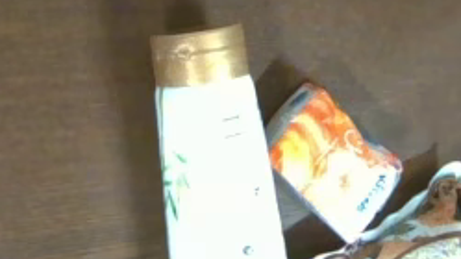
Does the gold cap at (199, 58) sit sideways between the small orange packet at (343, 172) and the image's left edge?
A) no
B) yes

B) yes

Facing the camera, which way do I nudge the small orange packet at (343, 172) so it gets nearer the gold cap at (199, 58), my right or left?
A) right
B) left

A) right

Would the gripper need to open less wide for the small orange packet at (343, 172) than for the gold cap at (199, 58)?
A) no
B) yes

A) no

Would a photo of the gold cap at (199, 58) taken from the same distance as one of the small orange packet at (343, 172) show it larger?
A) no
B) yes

A) no

